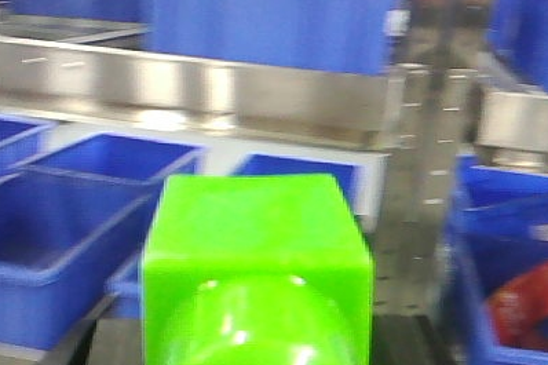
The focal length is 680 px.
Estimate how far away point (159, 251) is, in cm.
9.6
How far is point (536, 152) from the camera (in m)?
0.854
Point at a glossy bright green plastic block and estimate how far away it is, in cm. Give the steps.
Pixel: (259, 267)
Endpoints: (144, 352), (370, 350)
Size in pixels = √((370 - 144)² + (352 - 350)²) = 226 px
Actual size ≈ 3.2 cm
Depth = focal length × actual size / size in pixels = 680 × 3.2 / 226 = 9.6 cm
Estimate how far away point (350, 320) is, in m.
0.096
